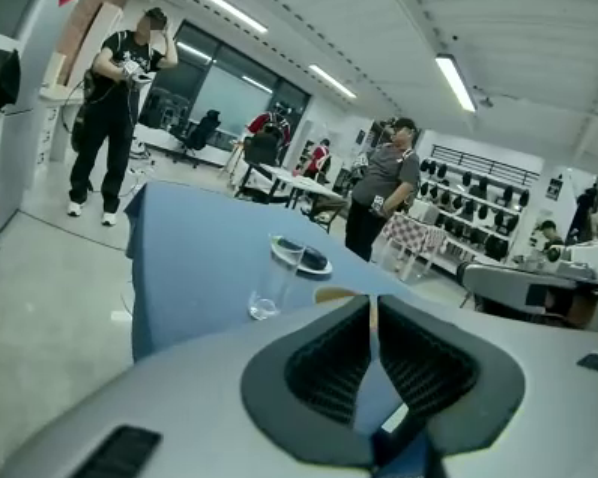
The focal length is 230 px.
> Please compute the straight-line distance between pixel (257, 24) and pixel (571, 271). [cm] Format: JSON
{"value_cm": 401.0}
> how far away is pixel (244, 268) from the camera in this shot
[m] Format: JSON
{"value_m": 0.491}
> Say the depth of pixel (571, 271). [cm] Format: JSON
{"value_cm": 11.6}
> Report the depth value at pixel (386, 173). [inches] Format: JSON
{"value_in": 59.7}
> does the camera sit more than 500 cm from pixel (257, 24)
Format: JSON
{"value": false}
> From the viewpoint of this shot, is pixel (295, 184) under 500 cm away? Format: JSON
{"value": true}
